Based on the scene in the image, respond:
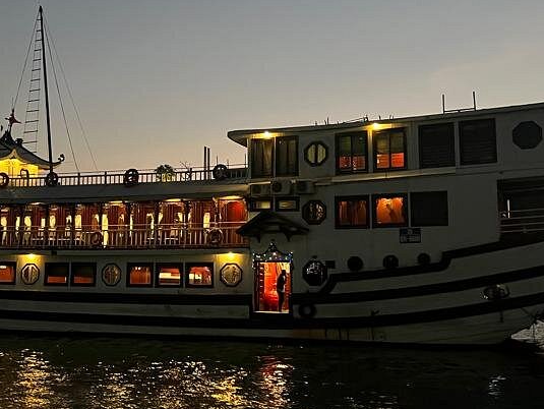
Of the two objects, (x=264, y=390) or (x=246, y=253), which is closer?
(x=264, y=390)

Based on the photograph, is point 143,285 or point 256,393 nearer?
point 256,393

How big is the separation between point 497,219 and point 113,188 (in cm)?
1749

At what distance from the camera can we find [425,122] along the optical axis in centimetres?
2563

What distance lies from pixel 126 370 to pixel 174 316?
22.5 feet

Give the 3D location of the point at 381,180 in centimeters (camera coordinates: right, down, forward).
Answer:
(450, -95, 2573)

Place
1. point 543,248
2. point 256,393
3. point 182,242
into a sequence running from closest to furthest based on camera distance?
1. point 256,393
2. point 543,248
3. point 182,242

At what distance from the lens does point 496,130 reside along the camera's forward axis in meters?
24.9

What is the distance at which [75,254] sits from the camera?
27991 millimetres

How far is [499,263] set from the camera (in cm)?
2389

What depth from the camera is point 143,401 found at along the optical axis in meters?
15.3

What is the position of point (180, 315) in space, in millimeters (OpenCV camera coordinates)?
(-4154, 5047, 26701)

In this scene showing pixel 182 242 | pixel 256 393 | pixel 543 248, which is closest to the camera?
pixel 256 393

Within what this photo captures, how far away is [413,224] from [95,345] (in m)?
14.8

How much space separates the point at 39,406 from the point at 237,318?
12640 millimetres

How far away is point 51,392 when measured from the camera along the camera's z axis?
1618cm

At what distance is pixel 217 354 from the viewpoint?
79.9ft

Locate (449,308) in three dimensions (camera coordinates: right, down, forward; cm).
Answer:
(700, 419, 2460)

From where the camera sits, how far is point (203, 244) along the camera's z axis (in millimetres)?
27836

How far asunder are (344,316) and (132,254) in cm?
1002

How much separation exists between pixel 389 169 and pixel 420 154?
1346mm

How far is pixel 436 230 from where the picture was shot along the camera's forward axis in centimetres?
2493

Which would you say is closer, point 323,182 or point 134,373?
point 134,373
